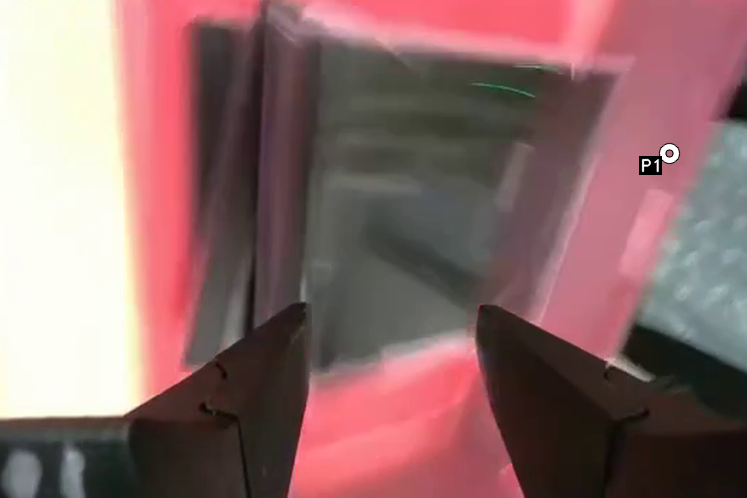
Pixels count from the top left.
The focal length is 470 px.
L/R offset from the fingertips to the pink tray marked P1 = right 10.3 cm
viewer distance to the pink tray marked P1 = 16.7 cm
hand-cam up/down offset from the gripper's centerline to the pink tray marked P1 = up 2.9 cm
